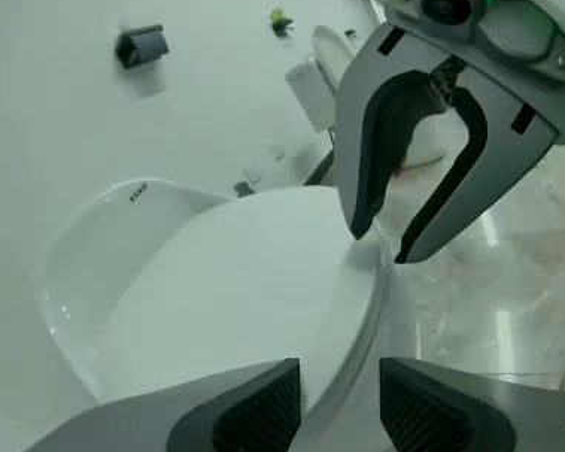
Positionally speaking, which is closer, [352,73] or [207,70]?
[352,73]

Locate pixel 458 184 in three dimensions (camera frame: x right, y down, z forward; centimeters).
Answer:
(7.8, -2.1, 8.2)

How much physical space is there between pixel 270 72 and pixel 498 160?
5.354 ft

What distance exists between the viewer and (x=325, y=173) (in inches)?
65.61

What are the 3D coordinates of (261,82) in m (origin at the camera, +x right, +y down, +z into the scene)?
(-0.156, -0.863, 1.294)

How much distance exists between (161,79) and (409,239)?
1134 mm

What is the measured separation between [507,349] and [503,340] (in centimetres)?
2.4

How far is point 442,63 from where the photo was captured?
69mm

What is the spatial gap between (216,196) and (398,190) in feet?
2.733

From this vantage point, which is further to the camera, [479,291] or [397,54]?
[479,291]

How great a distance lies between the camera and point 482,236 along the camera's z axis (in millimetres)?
517

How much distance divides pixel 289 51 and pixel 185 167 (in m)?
1.341

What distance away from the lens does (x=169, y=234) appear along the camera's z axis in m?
0.468

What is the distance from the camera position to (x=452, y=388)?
0.046m

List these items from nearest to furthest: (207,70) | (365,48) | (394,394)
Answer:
(394,394), (365,48), (207,70)

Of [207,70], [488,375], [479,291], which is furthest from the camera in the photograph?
[207,70]

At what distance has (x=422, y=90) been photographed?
89 mm

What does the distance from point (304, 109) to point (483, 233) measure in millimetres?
988

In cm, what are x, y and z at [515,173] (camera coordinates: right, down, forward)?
(9.1, -2.5, 6.1)

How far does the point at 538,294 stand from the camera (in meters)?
0.300

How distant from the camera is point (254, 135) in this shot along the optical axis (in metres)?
1.200

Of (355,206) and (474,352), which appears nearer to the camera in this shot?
(355,206)

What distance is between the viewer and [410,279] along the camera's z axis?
0.574m
